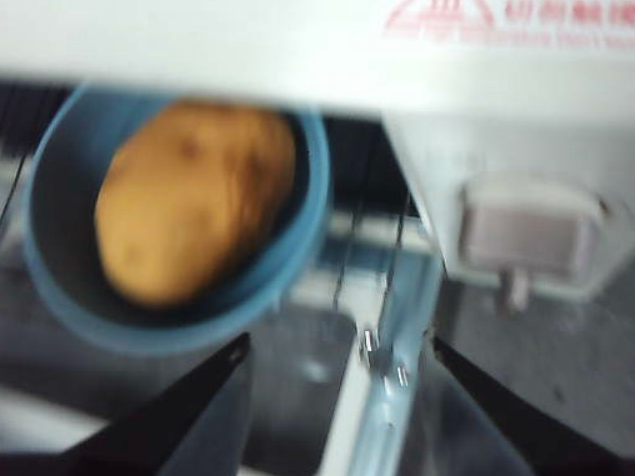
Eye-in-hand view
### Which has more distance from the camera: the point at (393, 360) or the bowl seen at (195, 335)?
The point at (393, 360).

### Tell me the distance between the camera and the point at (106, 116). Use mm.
Approx. 240 mm.

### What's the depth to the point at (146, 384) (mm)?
Approx. 337 mm.

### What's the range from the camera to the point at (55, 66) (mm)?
Approx. 138 mm.

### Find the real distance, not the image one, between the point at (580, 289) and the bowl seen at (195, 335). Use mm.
Approx. 173 mm.

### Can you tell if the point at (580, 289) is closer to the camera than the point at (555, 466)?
No.

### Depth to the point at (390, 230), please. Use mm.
Approx. 278 mm.

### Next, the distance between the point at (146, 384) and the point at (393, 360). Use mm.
Approx. 157 mm.

